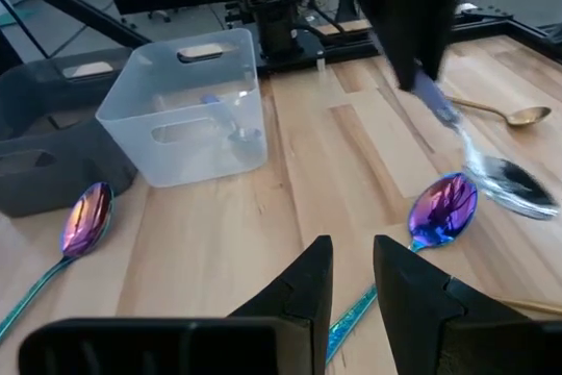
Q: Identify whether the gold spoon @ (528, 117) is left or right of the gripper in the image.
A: Right, that's it.
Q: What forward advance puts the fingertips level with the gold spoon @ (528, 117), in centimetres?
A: That'd be 27.2 centimetres.
